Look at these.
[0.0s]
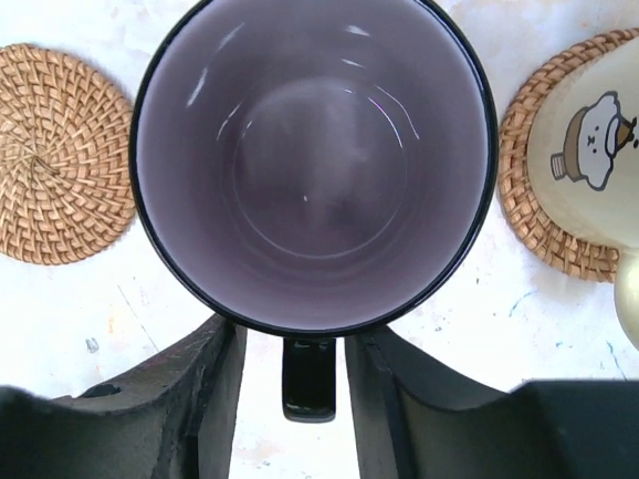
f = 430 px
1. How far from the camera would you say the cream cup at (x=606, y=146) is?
The image puts the cream cup at (x=606, y=146) at a depth of 13.4 centimetres.
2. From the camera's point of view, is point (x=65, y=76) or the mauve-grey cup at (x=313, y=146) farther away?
Looking at the mauve-grey cup at (x=313, y=146) and point (x=65, y=76), the one further back is point (x=65, y=76).
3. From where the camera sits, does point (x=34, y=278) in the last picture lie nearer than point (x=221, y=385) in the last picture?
No
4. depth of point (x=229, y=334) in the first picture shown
The z-distance from the camera to point (x=229, y=334) in the first picture shown is 11.1 centimetres.
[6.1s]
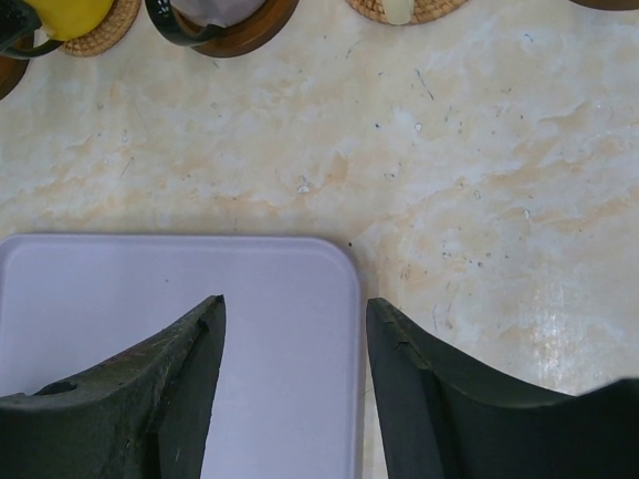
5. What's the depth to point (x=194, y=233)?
The distance between the lens and point (x=194, y=233) is 31.0 centimetres.
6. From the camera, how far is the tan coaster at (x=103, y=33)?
From the lens, the tan coaster at (x=103, y=33) is about 34.3 centimetres away.
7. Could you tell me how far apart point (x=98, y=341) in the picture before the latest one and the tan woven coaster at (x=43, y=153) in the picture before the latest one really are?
Measured in 3D, the distance from point (x=98, y=341) in the picture before the latest one to the tan woven coaster at (x=43, y=153) in the picture before the latest one is 9.2 centimetres.
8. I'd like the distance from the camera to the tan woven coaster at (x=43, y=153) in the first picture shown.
As far as I can tell, the tan woven coaster at (x=43, y=153) in the first picture shown is 19.3 centimetres from the camera.
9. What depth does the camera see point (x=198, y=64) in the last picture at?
Seen from the camera, point (x=198, y=64) in the last picture lies at a depth of 32.4 centimetres.
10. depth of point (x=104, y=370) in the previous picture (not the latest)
The estimated depth of point (x=104, y=370) in the previous picture (not the latest) from the camera is 21.0 centimetres.
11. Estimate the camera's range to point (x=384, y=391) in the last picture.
The camera's distance to point (x=384, y=391) in the last picture comes out to 12.1 centimetres.
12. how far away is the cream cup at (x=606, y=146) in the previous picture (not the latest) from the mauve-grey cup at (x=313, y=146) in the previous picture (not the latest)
The actual distance between the mauve-grey cup at (x=313, y=146) in the previous picture (not the latest) and the cream cup at (x=606, y=146) in the previous picture (not the latest) is close to 9.0 centimetres.
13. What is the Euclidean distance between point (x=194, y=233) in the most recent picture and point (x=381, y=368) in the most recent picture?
The actual distance between point (x=194, y=233) in the most recent picture and point (x=381, y=368) in the most recent picture is close to 21.9 centimetres.
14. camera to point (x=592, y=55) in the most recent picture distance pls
The image puts point (x=592, y=55) in the most recent picture at a depth of 25.6 centimetres.
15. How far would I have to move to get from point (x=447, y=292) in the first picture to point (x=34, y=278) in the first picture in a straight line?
Measured point to point, point (x=447, y=292) in the first picture and point (x=34, y=278) in the first picture are 19.9 centimetres apart.
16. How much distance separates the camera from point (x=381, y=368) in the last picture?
The distance from the camera to point (x=381, y=368) in the last picture is 12.5 centimetres.
